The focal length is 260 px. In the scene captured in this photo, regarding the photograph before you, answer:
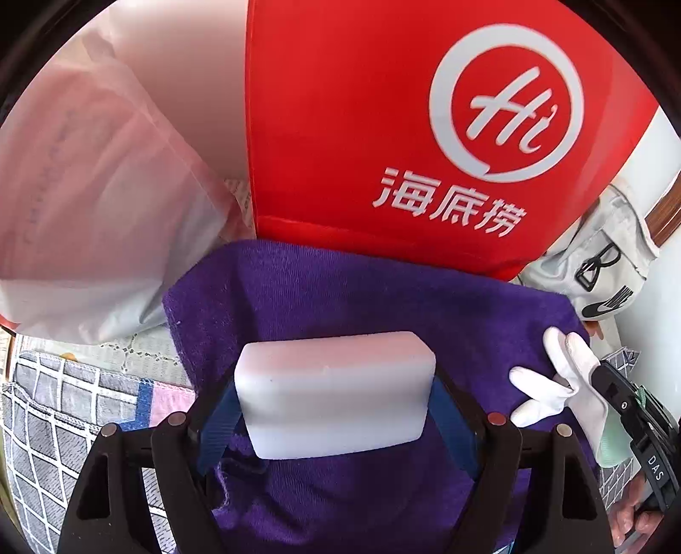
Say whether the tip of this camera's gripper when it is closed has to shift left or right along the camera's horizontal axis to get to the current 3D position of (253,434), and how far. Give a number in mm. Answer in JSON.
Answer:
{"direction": "left", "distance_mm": 35}

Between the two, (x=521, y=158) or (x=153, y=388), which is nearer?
(x=521, y=158)

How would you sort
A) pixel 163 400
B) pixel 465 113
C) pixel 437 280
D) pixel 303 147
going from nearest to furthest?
pixel 465 113 → pixel 303 147 → pixel 163 400 → pixel 437 280

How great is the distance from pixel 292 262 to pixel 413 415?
10.9 centimetres

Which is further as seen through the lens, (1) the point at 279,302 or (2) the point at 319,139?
(1) the point at 279,302

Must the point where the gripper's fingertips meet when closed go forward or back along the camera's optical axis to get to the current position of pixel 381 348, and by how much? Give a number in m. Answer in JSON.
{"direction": "back", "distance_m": 0.023}

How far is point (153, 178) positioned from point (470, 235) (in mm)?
181

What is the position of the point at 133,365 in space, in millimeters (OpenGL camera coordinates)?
(-138, -47, -135)

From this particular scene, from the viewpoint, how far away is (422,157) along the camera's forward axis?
10.4cm

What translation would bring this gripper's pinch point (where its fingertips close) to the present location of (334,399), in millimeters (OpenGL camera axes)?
(-1, -6, 33)

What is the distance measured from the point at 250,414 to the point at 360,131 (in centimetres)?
12.7

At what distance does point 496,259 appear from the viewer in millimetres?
170

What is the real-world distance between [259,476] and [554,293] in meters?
0.301

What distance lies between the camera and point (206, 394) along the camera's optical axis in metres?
0.085

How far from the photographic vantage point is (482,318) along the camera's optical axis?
0.631ft

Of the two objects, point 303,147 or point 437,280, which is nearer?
point 303,147

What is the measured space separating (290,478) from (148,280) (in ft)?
0.452

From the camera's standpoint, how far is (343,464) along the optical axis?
0.445 ft

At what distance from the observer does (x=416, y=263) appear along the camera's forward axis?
179mm

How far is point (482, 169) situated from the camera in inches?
4.11

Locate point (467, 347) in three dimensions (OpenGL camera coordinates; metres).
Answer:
(0.103, -0.040, -0.185)

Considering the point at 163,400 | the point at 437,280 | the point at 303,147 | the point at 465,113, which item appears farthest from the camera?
the point at 437,280

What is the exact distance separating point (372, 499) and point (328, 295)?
0.443ft

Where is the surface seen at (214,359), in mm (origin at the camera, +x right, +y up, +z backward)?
(-62, -32, -121)

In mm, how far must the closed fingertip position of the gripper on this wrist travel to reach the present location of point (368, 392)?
34

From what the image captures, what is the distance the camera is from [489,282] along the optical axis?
18.3cm

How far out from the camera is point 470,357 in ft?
0.597
